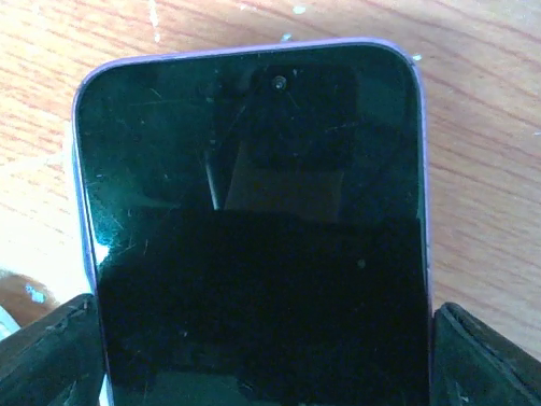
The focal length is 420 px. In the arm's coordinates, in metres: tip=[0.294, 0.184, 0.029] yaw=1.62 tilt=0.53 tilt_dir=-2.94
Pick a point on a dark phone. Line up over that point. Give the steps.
Dark phone: at (257, 239)
Spot straight below the gripper: (268, 316)
Error right in the image ~ -0.001 m
Error up in the image ~ 0.019 m
Image right, in the arm's axes = (cos(yaw), sin(yaw)) = (cos(1.62), sin(1.62)) = (-0.049, 0.999)
Image up, in the arm's axes = (-sin(yaw), cos(yaw)) = (-0.999, -0.049)
Move = error right * image right + error up * image up = -0.001 * (-0.049, 0.999) + 0.019 * (-0.999, -0.049) = (-0.019, -0.002) m
Goal = tip + move = (0.294, 0.184) + (-0.019, -0.002) = (0.275, 0.182) m
Length of the move = sqrt((-0.019)**2 + (-0.002)**2) = 0.019 m
Lined up already (within 0.02 m)? 0.019 < 0.02, so yes
